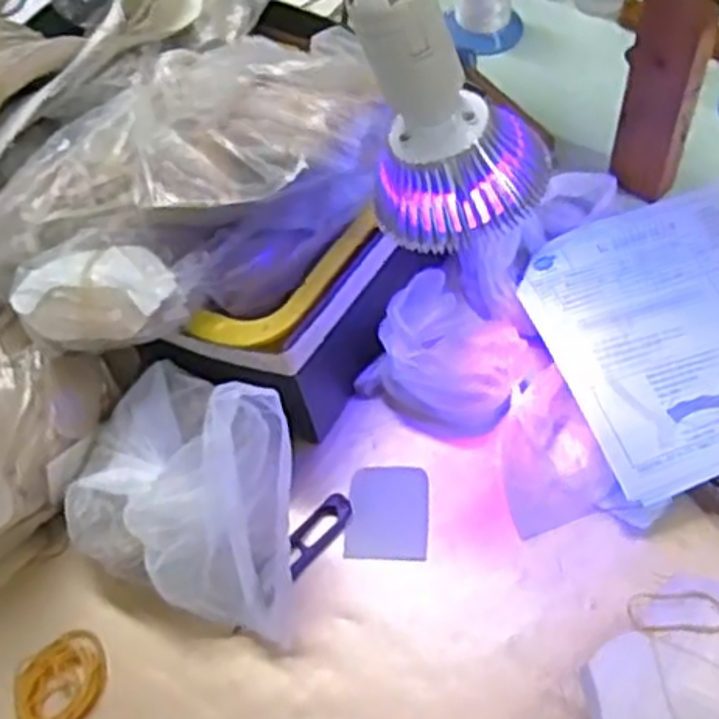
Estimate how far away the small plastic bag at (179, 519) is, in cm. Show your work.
Edges: (159, 362), (283, 643)
True size ≈ 18.1 cm
Apparent size = √((283 − 159)² + (643 − 362)²) = 307 px
Focal length ≈ 900 px
Distance from the camera = focal length × true size ÷ apparent size = 900 × 18.1 ÷ 307 = 53.1 cm
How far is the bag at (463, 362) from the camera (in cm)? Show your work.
Edges: (386, 309), (510, 406)
True size ≈ 10.6 cm
Apparent size = √((510 − 386)² + (406 − 309)²) = 157 px
Distance from the camera = focal length × true size ÷ apparent size = 900 × 10.6 ÷ 157 = 60.8 cm
